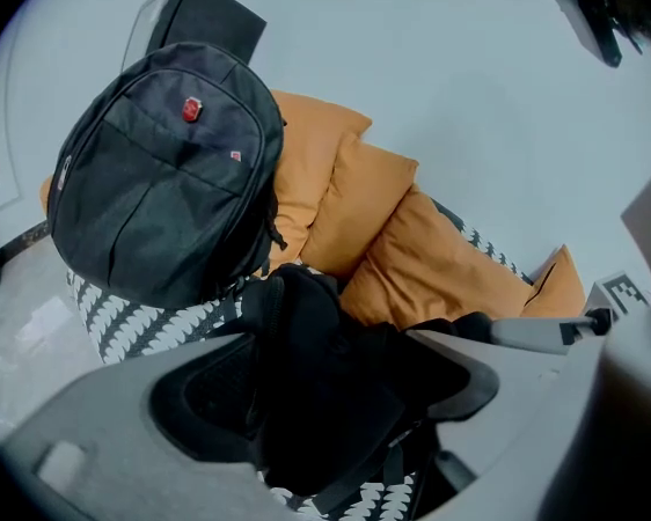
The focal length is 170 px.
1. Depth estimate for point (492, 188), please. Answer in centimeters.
38.3 cm
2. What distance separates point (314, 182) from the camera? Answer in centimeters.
40.4 cm
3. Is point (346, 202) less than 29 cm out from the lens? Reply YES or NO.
NO
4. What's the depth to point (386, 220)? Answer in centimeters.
40.6 cm
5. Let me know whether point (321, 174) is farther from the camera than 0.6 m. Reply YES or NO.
NO
